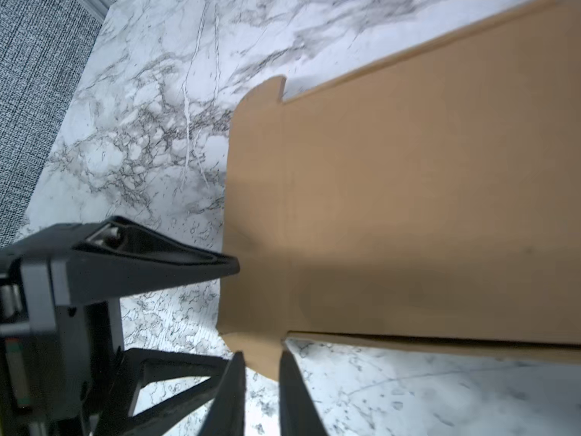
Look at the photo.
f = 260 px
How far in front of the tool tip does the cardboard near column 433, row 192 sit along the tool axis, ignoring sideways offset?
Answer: 75 mm.
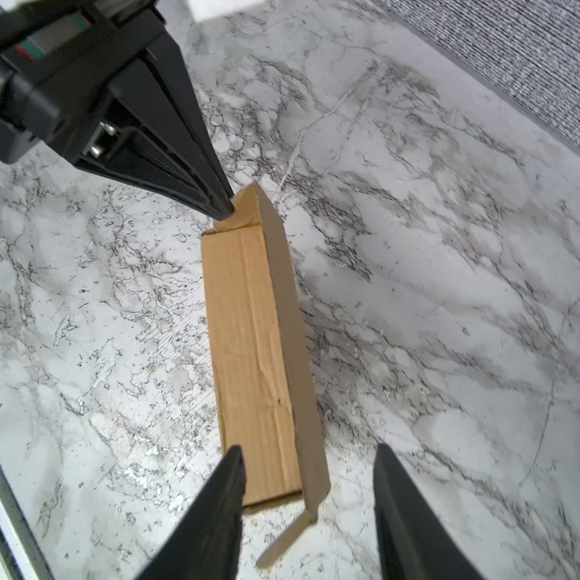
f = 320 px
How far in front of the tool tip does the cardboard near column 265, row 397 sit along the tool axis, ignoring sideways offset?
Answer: 65 mm.
